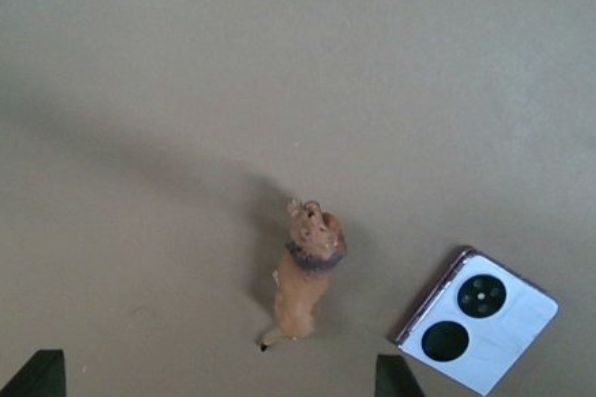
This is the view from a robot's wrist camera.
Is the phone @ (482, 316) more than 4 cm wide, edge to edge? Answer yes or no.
yes
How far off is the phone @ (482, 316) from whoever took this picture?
Looks like 0.350 m.
